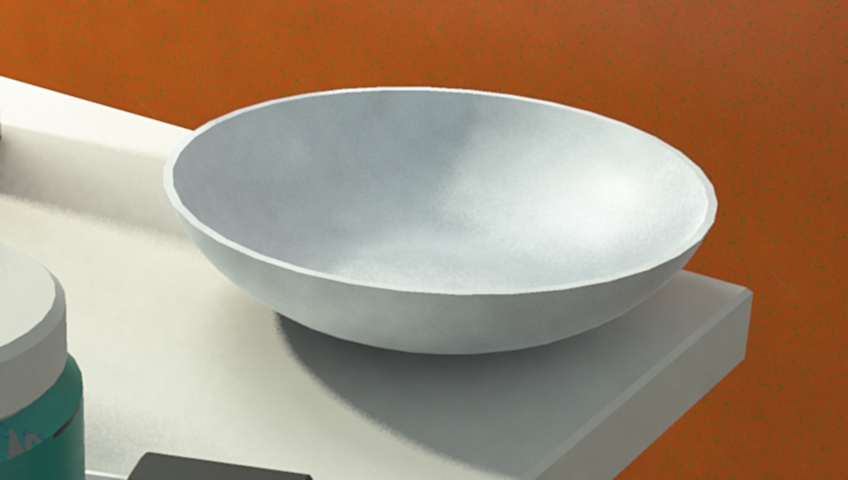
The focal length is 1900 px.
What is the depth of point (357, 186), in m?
0.696
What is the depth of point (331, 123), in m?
0.701
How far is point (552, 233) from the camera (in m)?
0.681
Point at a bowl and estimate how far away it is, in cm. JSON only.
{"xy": [438, 214], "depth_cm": 69.5}
